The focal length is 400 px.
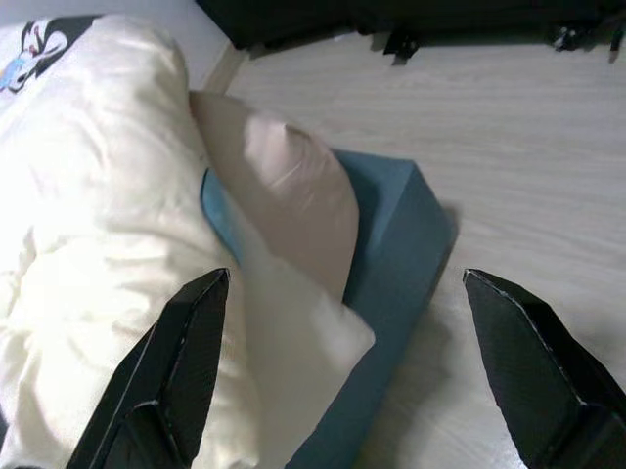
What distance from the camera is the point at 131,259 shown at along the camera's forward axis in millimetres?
208

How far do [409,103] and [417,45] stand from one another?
5.35 inches

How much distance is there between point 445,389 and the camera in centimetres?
52.9

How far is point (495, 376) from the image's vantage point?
97 mm

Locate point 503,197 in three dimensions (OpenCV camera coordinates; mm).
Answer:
(301, -49, 614)

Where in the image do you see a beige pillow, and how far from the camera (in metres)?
(293, 191), 0.340 metres

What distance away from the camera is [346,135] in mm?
879

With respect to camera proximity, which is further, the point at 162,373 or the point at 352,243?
the point at 352,243

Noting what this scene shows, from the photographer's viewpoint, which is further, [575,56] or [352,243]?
[575,56]

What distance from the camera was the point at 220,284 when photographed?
0.11 m

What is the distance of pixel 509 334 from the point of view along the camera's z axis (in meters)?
0.09

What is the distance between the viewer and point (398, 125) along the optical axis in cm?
81.7

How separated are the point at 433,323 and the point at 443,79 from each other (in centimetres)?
51.8

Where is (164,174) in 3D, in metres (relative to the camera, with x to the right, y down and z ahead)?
(-0.091, -0.034, 0.241)

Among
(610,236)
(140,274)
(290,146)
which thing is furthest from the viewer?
(610,236)

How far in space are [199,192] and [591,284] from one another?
1.656 feet

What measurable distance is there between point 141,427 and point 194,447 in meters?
0.02

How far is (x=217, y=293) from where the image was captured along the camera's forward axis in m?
0.10
